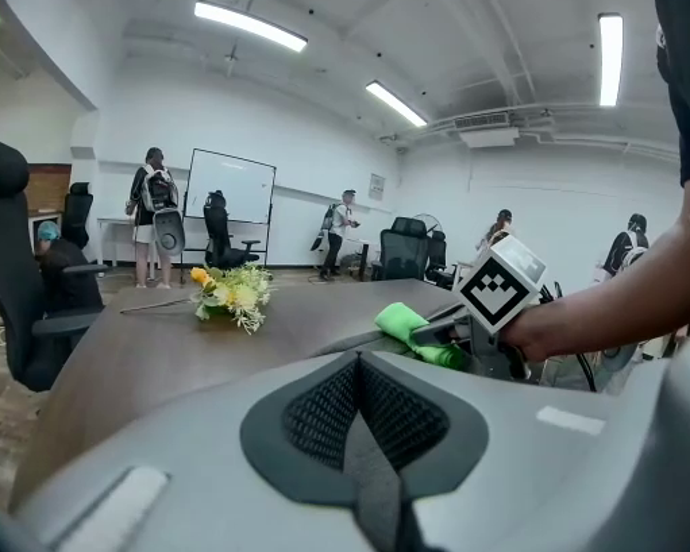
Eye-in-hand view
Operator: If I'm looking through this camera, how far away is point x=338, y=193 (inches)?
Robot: That's 143.7 in.
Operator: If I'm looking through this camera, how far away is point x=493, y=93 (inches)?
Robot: That's 73.9 in.
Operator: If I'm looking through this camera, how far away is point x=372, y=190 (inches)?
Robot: That's 160.8 in.
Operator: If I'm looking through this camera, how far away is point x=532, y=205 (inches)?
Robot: That's 92.4 in.
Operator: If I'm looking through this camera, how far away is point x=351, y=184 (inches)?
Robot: That's 147.6 in.
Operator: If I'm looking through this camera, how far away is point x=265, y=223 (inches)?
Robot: That's 112.6 in.
